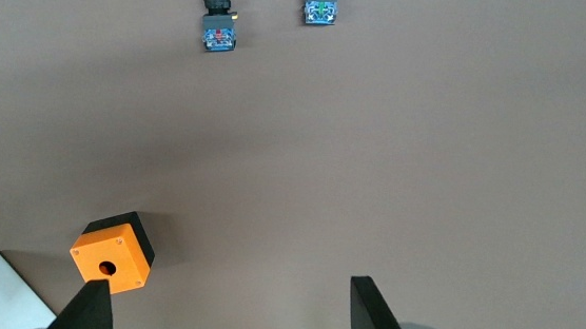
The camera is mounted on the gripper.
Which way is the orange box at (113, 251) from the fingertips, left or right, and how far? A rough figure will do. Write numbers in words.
left seventeen centimetres

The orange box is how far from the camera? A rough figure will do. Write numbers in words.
fifty centimetres

